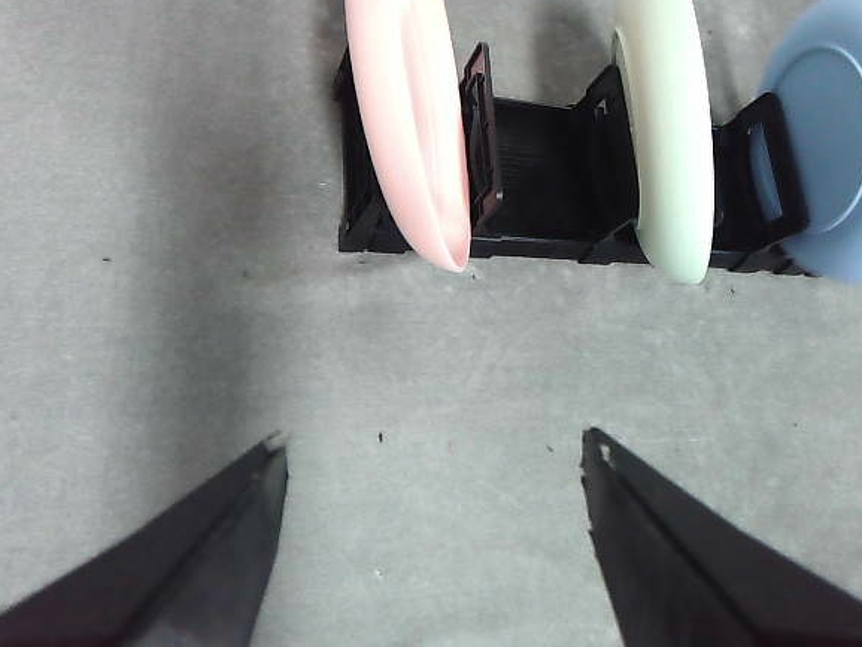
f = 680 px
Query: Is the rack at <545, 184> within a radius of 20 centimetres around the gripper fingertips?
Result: nope
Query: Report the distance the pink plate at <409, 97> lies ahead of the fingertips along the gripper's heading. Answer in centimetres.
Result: 18.8 centimetres or so.
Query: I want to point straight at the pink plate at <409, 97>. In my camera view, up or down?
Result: The gripper should go up.
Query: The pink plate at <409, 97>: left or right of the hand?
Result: Easy: left.
